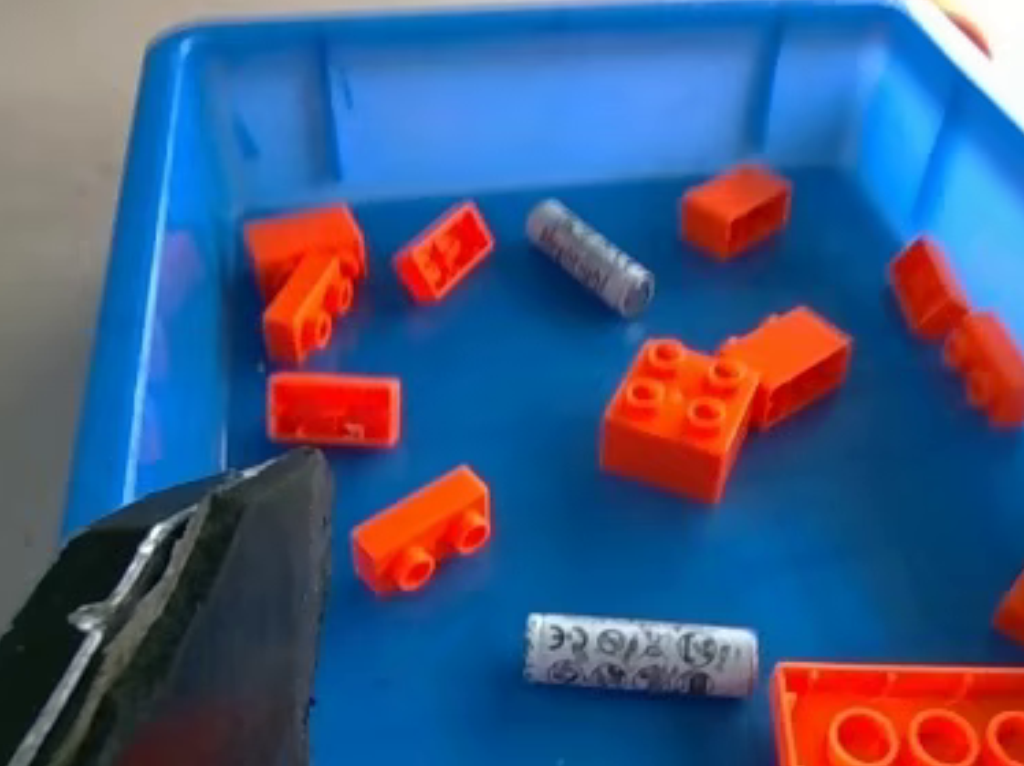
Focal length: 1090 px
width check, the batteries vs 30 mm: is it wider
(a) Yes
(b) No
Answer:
(b) No
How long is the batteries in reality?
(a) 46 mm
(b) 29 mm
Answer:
(a) 46 mm
